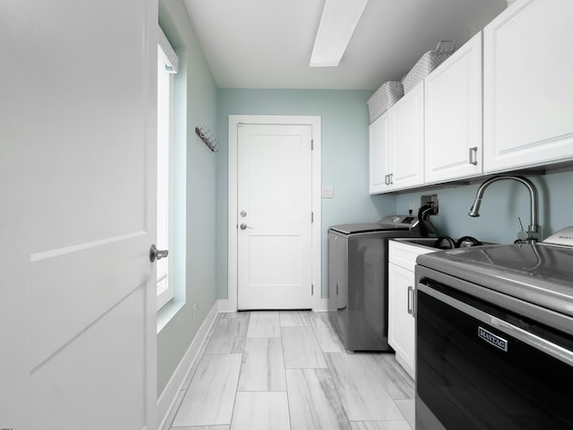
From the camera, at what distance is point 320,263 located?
3023mm

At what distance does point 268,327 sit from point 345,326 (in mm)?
753

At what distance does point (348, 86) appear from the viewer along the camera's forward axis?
9.65 feet

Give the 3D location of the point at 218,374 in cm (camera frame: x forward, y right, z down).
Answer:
(181, -43, 102)

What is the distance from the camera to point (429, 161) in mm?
1823

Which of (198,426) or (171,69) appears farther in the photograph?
(171,69)

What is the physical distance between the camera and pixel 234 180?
2.96 m

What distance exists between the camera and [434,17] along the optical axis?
1.87m

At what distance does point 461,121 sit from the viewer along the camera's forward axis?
1497 mm

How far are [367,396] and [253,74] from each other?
106 inches

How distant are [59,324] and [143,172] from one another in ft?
1.70

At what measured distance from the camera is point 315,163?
3.02 meters

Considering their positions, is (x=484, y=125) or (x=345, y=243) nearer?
(x=484, y=125)

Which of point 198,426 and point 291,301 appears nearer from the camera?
point 198,426

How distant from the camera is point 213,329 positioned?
8.34 feet

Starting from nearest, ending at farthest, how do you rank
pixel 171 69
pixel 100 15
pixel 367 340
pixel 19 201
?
pixel 19 201, pixel 100 15, pixel 171 69, pixel 367 340

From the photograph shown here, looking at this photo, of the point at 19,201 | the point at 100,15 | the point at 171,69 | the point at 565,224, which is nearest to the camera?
the point at 19,201

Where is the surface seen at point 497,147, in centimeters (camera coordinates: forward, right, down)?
(128, 95, -31)

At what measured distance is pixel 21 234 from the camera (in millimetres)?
441

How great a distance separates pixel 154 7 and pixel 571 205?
188 centimetres

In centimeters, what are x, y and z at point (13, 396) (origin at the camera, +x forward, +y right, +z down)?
(42, -41, 27)

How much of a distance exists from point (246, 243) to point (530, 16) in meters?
2.57

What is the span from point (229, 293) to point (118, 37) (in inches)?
101
